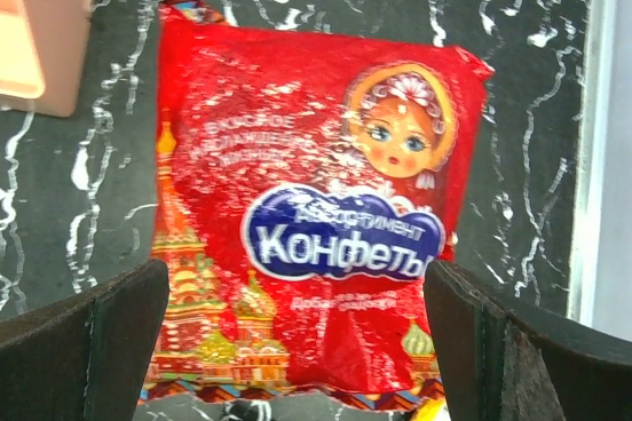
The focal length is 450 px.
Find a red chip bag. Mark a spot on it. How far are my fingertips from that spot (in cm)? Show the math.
Where the fingertips would meet: pixel (296, 267), depth: about 14.9 cm
Red chip bag: pixel (316, 150), depth: about 25.4 cm
Ahead = object depth - fingertip depth = 25.4 - 14.9 = 10.5 cm
Right of the fingertips: about 0.5 cm
Down from the fingertips: about -5.4 cm
Total distance = sqrt(ahead^2 + right^2 + down^2) = sqrt(10.5^2 + 0.5^2 + (-5.4)^2) = 11.8 cm
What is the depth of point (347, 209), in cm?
25.5
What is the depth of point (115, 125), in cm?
29.1
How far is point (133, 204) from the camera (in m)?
0.291
